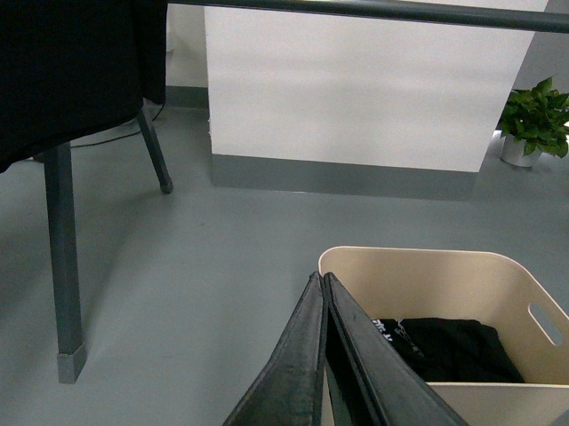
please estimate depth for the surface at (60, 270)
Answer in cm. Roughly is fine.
The surface at (60, 270) sits about 58 centimetres away.
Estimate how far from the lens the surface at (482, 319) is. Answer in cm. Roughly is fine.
Somewhere near 69 centimetres.
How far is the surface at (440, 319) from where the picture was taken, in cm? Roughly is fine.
Roughly 70 centimetres.
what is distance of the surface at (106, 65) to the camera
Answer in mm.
460 millimetres or so.
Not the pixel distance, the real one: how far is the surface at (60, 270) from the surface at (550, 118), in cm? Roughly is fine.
roughly 176 centimetres
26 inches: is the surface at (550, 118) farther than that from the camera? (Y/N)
Y
